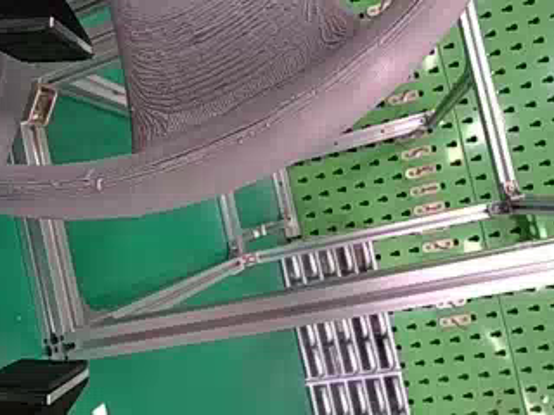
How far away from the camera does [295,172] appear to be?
1.058 metres

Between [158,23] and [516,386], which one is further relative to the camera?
[516,386]

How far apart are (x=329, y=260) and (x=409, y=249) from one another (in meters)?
0.252

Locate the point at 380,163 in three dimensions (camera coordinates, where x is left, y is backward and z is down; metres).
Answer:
(-0.277, -1.005, -0.119)

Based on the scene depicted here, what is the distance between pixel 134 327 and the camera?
0.788ft

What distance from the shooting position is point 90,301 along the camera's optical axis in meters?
0.300

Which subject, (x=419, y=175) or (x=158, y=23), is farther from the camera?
(x=419, y=175)

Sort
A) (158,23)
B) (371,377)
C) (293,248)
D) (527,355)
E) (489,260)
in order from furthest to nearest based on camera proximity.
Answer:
(527,355), (371,377), (293,248), (489,260), (158,23)

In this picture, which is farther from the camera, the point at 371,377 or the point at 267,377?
the point at 371,377

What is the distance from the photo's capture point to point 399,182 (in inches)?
39.17

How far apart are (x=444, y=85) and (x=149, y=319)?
97.4 centimetres

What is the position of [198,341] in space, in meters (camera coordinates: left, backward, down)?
(0.048, -0.229, 0.083)

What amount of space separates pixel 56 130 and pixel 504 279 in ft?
1.119

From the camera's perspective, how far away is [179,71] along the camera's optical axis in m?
0.122

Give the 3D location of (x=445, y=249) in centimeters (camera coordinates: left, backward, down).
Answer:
(-43.9, -96.7, 11.1)

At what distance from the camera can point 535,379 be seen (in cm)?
92.6

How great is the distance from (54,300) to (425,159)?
0.924m

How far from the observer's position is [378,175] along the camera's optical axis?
1007 mm

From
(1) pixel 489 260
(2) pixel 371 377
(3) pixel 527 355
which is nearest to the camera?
(1) pixel 489 260

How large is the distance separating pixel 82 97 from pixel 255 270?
468mm

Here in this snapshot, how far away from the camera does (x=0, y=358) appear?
22.4 cm

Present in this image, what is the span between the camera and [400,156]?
993 millimetres

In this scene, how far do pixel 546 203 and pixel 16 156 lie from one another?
0.507m
